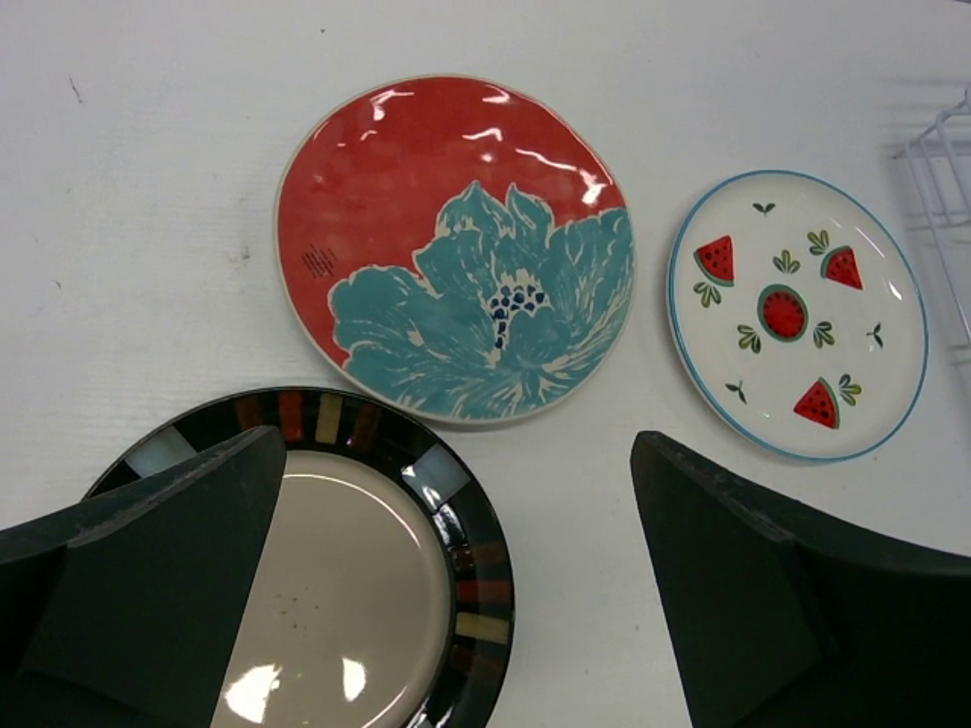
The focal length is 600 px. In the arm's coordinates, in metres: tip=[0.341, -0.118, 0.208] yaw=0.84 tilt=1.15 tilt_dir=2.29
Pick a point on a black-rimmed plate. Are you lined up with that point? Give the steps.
Black-rimmed plate: pixel (351, 593)
Where the gripper would land if it went straight down: (383, 485)
Offset right in the image ≈ -0.014 m
Offset up in the image ≈ -0.056 m
Image right, in the arm's axes = (cos(yaw), sin(yaw)) = (cos(0.84), sin(0.84)) = (0.667, 0.745)
Image up, in the arm's axes = (-sin(yaw), cos(yaw)) = (-0.745, 0.667)
Move = offset right × image right + offset up × image up = -0.014 × (0.667, 0.745) + (-0.056) × (-0.745, 0.667) = (0.032, -0.048) m
New position = tip + move = (0.341, -0.118) + (0.032, -0.048) = (0.373, -0.166) m
Length of the move = √(0.032² + (-0.048)²) = 0.058 m
Lined up (within 0.02 m)? 0.058 ≥ 0.02, so no
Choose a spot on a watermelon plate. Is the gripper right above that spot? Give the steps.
Watermelon plate: pixel (797, 311)
Where the gripper would land if it went straight down: (383, 485)
Offset right in the image ≈ 0.280 m
Offset up in the image ≈ 0.123 m
Image right, in the arm's axes = (cos(yaw), sin(yaw)) = (cos(0.84), sin(0.84)) = (0.667, 0.745)
Image up, in the arm's axes = (-sin(yaw), cos(yaw)) = (-0.745, 0.667)
Move = offset right × image right + offset up × image up = 0.280 × (0.667, 0.745) + 0.123 × (-0.745, 0.667) = (0.095, 0.291) m
New position = tip + move = (0.341, -0.118) + (0.095, 0.291) = (0.436, 0.173) m
Length of the move = √(0.095² + 0.291²) = 0.306 m
Lined up (within 0.02 m)? 0.306 ≥ 0.02, so no
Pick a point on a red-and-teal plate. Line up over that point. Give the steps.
Red-and-teal plate: pixel (457, 244)
Where the gripper would land if it went straight down: (383, 485)
Offset right in the image ≈ 0.038 m
Offset up in the image ≈ 0.144 m
Image right, in the arm's axes = (cos(yaw), sin(yaw)) = (cos(0.84), sin(0.84)) = (0.667, 0.745)
Image up, in the arm's axes = (-sin(yaw), cos(yaw)) = (-0.745, 0.667)
Move = offset right × image right + offset up × image up = 0.038 × (0.667, 0.745) + 0.144 × (-0.745, 0.667) = (-0.082, 0.124) m
New position = tip + move = (0.341, -0.118) + (-0.082, 0.124) = (0.259, 0.006) m
Length of the move = √((-0.082)² + 0.124²) = 0.149 m
Already lined up (within 0.02 m)? 0.149 ≥ 0.02, so no
